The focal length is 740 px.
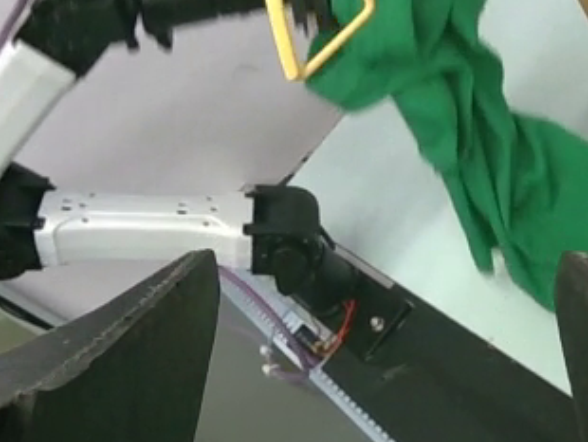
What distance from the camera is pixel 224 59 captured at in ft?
3.28

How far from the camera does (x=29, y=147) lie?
92.4 centimetres

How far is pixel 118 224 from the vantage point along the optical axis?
0.72 metres

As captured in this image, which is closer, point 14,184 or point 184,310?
point 184,310

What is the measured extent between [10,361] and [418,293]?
67.3 centimetres

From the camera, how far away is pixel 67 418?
86 mm

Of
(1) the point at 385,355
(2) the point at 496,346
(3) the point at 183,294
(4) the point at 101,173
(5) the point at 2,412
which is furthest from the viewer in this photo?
(4) the point at 101,173

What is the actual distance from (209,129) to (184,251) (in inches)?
12.48

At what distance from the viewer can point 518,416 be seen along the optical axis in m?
0.60

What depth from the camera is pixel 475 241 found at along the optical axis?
639 millimetres

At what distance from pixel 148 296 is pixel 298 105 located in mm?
959

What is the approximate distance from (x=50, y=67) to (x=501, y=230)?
1.231 feet

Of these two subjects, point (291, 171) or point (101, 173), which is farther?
point (291, 171)

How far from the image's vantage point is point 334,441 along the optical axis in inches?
27.81

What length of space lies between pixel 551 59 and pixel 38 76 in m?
0.54

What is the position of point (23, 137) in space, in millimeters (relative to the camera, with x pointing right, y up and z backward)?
(-220, 70, -638)

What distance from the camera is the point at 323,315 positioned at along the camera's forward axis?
804 millimetres

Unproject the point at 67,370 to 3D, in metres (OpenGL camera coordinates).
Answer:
(-0.026, -0.018, -0.092)

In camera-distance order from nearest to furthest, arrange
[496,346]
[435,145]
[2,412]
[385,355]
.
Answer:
[2,412] → [435,145] → [496,346] → [385,355]

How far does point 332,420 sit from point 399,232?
21.8cm

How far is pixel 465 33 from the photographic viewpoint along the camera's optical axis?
545mm

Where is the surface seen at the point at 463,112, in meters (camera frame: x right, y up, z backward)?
(0.132, 0.084, -0.564)

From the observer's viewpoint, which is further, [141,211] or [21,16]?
[141,211]
